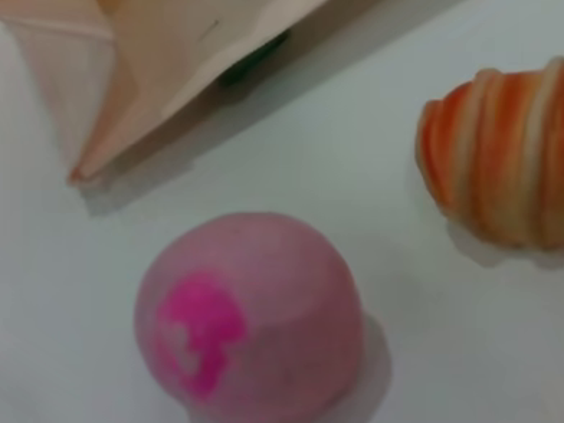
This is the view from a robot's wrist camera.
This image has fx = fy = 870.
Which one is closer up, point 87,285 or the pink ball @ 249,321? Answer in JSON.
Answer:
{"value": "pink ball @ 249,321"}
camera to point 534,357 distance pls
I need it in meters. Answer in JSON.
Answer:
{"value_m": 0.243}
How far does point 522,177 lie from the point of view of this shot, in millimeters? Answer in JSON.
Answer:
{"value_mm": 247}
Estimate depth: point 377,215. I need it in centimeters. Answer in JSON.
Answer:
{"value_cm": 29.6}
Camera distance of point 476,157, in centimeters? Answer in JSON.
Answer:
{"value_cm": 25.8}
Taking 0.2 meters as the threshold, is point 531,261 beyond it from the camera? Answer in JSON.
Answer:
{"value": true}
